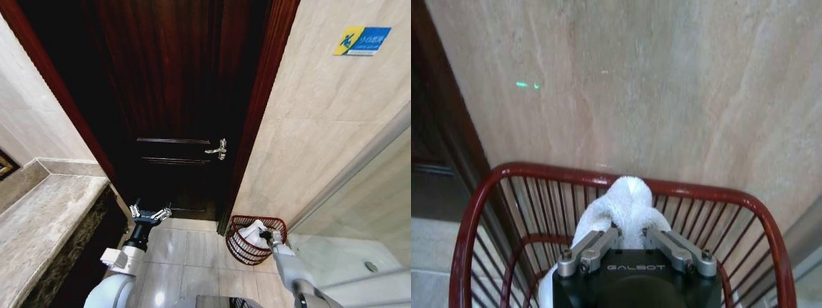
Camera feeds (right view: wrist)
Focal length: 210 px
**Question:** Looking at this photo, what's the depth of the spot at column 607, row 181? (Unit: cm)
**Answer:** 28.4 centimetres

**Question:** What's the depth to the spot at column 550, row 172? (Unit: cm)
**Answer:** 28.0 centimetres

